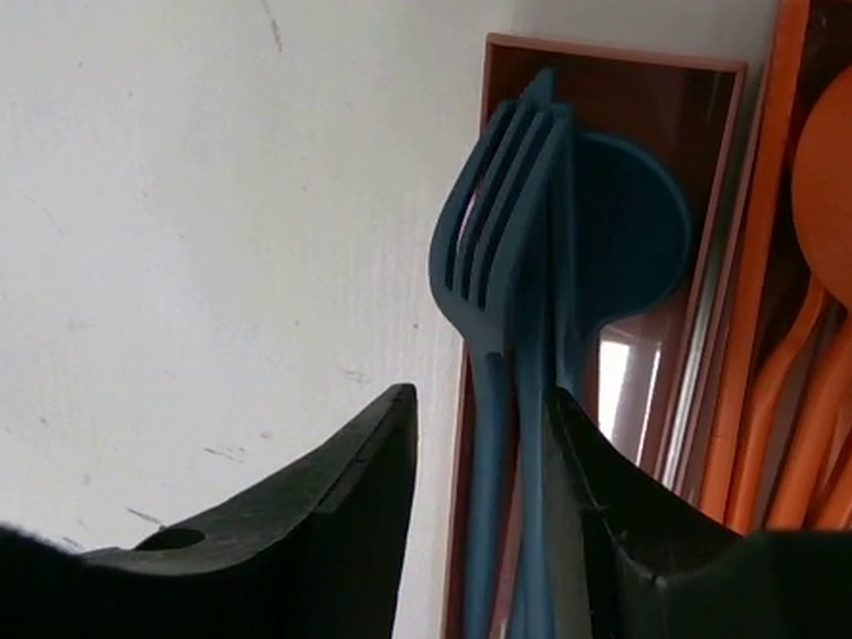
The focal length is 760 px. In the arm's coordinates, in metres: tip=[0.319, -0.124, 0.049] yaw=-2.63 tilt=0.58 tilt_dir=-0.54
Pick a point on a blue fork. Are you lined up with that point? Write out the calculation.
Blue fork: at (494, 219)
Spot straight below the gripper: (495, 381)
Error right in the image ~ 0.002 m
Error up in the image ~ 0.037 m
Image right, in the arm's axes = (cos(yaw), sin(yaw)) = (cos(-2.63), sin(-2.63)) = (-0.872, -0.490)
Image up, in the arm's axes = (-sin(yaw), cos(yaw)) = (0.490, -0.872)
Move = error right * image right + error up * image up = 0.002 * (-0.872, -0.490) + 0.037 * (0.490, -0.872) = (0.016, -0.033) m
Goal = tip + move = (0.319, -0.124) + (0.016, -0.033) = (0.335, -0.157) m
Distance to move = sqrt(0.016**2 + (-0.033)**2) = 0.037 m
Lined up (within 0.02 m)? 0.037 >= 0.02, so no
